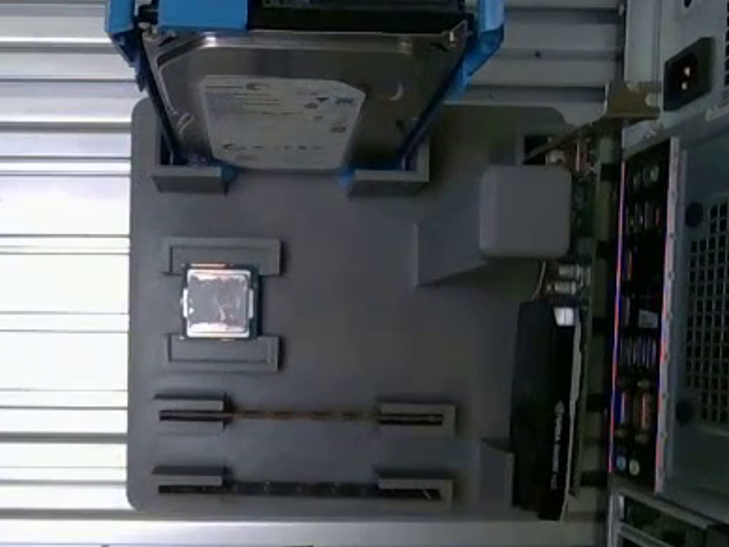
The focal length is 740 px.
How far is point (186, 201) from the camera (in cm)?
36.5
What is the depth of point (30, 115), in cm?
37.2
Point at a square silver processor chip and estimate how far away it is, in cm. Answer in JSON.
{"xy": [218, 291], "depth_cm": 35.6}
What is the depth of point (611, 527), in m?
0.368
